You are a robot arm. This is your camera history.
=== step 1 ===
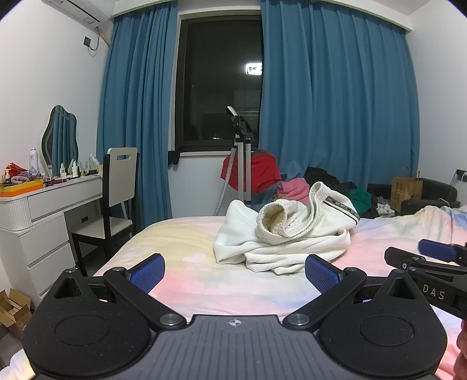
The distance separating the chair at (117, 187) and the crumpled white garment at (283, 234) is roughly 1.18m.
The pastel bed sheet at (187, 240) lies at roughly 0.61m from the camera.
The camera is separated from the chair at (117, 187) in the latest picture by 1.27m.
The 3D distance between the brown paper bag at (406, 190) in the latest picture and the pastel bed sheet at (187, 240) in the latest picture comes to 1.58m.
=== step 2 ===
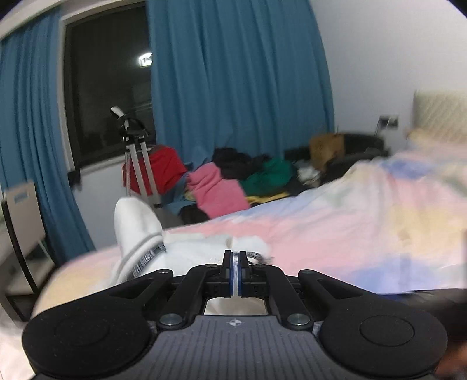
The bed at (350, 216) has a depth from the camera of 0.55m.
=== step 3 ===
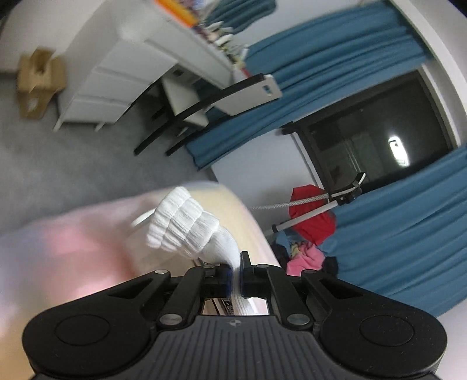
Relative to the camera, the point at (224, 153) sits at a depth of 1.88m.
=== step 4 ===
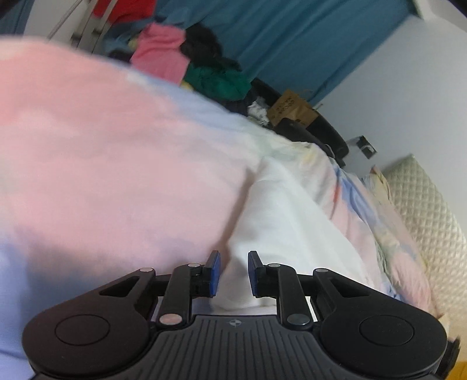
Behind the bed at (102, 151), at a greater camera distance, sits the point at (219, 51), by 0.77m.
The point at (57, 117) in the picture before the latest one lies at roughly 0.87m from the camera.
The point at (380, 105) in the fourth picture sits 1.16m from the camera.
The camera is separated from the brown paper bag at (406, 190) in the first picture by 1.27m.
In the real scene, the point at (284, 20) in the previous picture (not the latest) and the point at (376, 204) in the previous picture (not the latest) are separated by 1.70m, point to point.
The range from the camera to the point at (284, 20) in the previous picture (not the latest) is 1.32m.
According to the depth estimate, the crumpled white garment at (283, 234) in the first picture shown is 0.49m from the camera.
